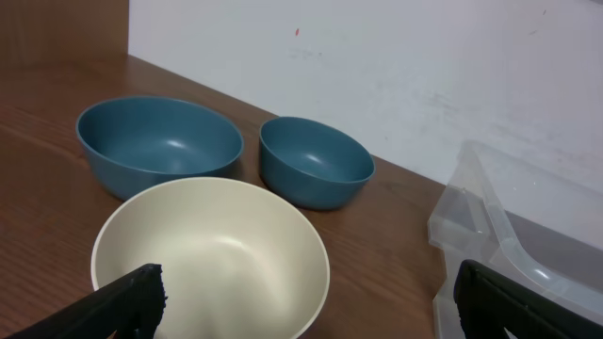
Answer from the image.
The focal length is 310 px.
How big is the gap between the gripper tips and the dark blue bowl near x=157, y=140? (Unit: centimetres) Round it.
37 cm from the fingertips.

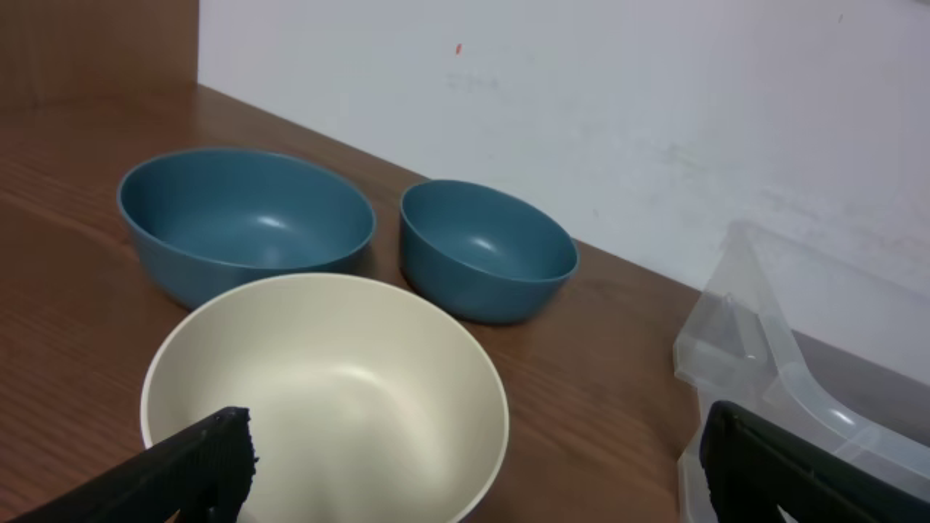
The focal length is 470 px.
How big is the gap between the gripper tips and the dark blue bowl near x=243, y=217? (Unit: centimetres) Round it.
38 cm from the fingertips.

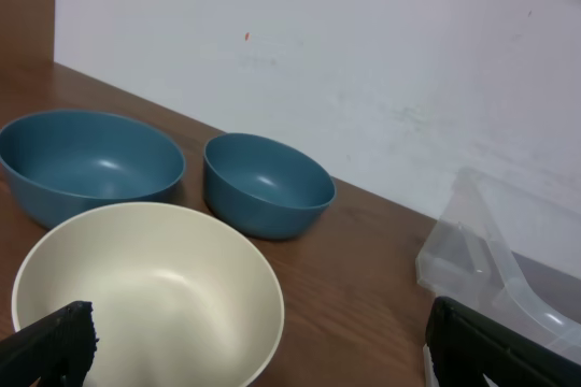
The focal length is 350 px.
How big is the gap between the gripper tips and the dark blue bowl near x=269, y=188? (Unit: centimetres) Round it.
40 cm from the fingertips.

